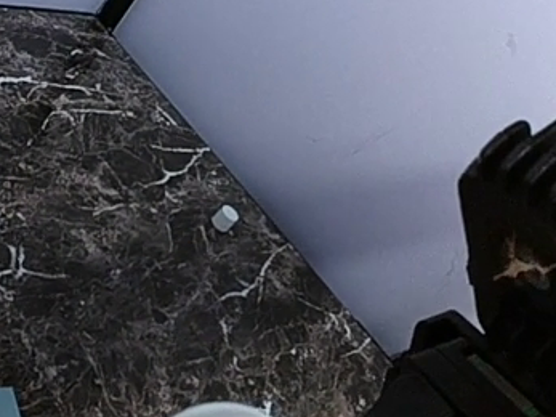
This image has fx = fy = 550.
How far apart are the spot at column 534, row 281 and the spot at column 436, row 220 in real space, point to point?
approx. 662 millimeters

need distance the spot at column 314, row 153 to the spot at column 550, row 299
approx. 703 millimeters

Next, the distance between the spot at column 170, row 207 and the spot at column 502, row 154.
approx. 549 millimeters

